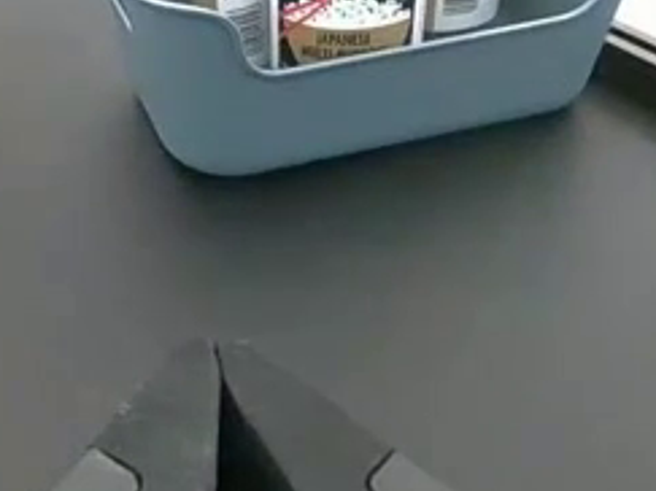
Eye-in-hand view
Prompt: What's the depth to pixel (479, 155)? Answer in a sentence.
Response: The camera is 362 millimetres from pixel (479, 155).

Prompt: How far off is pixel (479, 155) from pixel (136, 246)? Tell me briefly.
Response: Straight line: 141 millimetres.

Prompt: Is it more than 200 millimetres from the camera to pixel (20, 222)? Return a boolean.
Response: true

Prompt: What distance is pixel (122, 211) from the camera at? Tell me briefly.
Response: Roughly 325 millimetres from the viewpoint.

